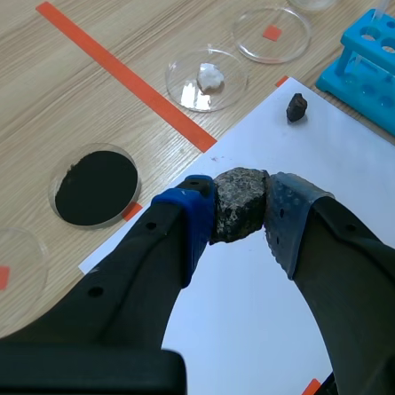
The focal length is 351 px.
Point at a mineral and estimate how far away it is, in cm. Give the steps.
Pixel: (239, 201)
Endpoints: (238, 239), (242, 167)
Size in pixels = sqrt((242 - 238)^2 + (239 - 167)^2) = 72 px
Physical size: about 3.0 cm
Distance = focal length * physical size / size in pixels = 351 * 3.0 / 72 = 14.6 cm
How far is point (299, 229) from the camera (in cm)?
11.8
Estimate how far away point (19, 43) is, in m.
0.424
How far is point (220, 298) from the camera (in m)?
0.288
